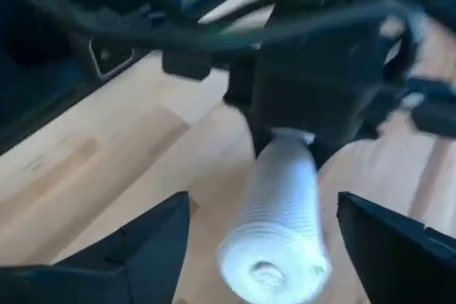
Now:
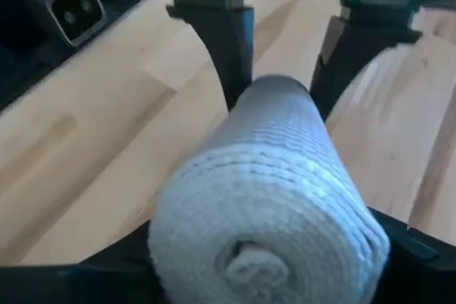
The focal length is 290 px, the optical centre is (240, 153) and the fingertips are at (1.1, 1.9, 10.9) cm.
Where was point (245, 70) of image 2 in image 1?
[267, 127]
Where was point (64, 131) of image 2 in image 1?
[89, 152]
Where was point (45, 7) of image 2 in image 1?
[88, 46]
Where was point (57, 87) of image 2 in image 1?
[84, 114]
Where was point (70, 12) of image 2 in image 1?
[105, 50]
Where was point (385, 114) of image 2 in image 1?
[373, 160]
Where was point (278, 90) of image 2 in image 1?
[290, 157]
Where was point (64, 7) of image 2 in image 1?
[101, 45]
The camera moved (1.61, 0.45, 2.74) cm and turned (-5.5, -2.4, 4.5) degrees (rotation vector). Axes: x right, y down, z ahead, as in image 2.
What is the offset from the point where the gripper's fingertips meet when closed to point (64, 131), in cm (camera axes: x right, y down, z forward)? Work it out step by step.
Match in image 1: (89, 152)
Lens distortion: small
With the camera's turn undone = (89, 152) rotated by (5.5, 2.4, -4.5) degrees = (103, 136)
Shift in x = 103 − 64 = 39 px
Pixels from centre = 103 − 240 = -137 px
Depth = (focal length × move right − pixels from centre × move ahead) / shift = (290 × 1.61 − (-137) × 2.74) / 39 = (466.9 − (-375.38)) / 39 = 842.28 / 39 = 21.6 cm
Right of the camera ≈ -13.3 cm
Down from the camera ≈ -1.6 cm
From the fingertips = (right, down, depth) − fingertips = (-13.3, -1.6, 21.6) − (1.1, 1.9, 10.9) = (-14.4, -3.5, 10.7) cm
Between the fingers? no
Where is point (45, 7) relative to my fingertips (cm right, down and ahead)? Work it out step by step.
Match in image 1: (88, 46)
Lens distortion: small
With the camera's turn undone = (88, 46) rotated by (5.5, 2.4, -4.5) degrees = (89, 28)
Shift in x = 89 − 45 = 44 px
Pixels from centre = 89 − 240 = -151 px
Depth = (focal length × move right − pixels from centre × move ahead) / shift = (290 × 1.61 − (-151) × 2.74) / 44 = (466.9 − (-413.74)) / 44 = 880.64 / 44 = 20.0 cm
Right of the camera ≈ -13.7 cm
Down from the camera ≈ -10.2 cm
From the fingertips = (right, down, depth) − fingertips = (-13.7, -10.2, 20.0) − (1.1, 1.9, 10.9) = (-14.8, -12.1, 9.1) cm
Between the fingers? no
